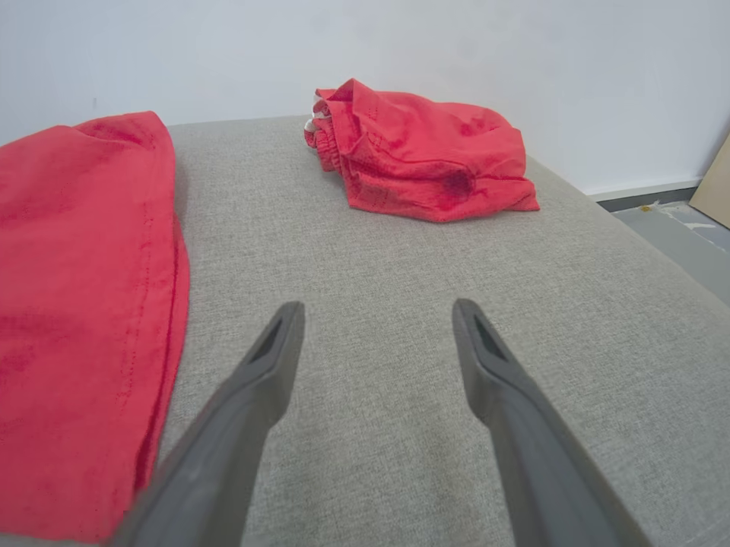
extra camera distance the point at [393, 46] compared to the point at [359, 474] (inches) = 17.5
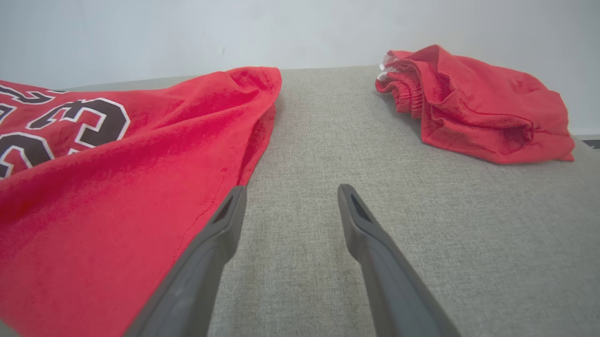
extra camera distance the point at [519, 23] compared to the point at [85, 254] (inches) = 13.0
